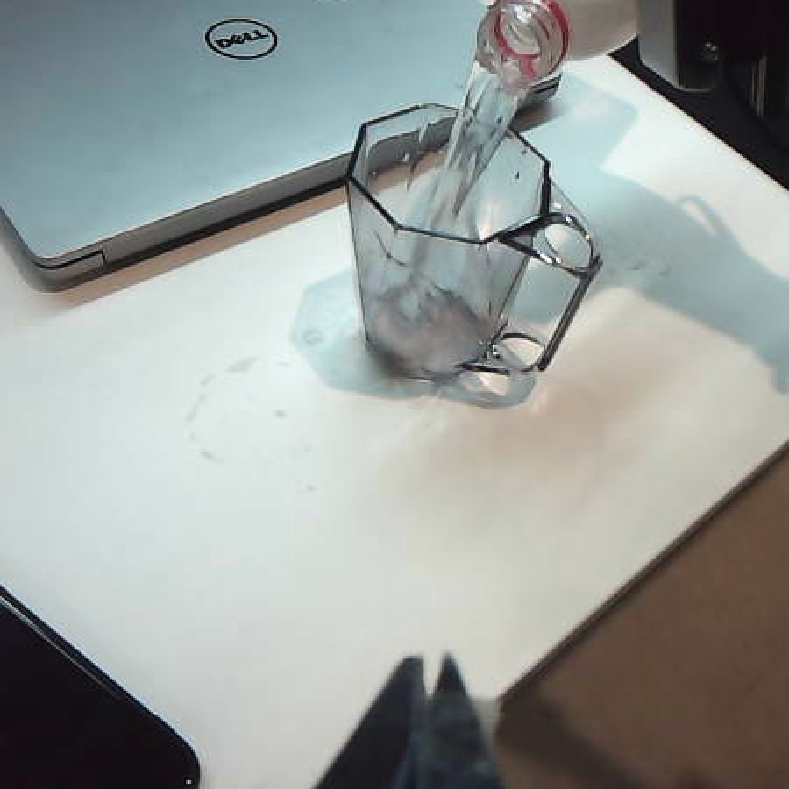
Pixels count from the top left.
<question>Which way to the bottle at (567, 4) from the tool tip, left or right?</question>
<answer>right</answer>
<question>How far left or right of the fingertips is the silver laptop? Roughly is fine. Spell it out.</question>
<answer>left by nineteen centimetres</answer>
<question>Where does the black phone sit laterally compared with the fingertips? Roughly is fine. Spell it out.</question>
<answer>left by fifteen centimetres</answer>
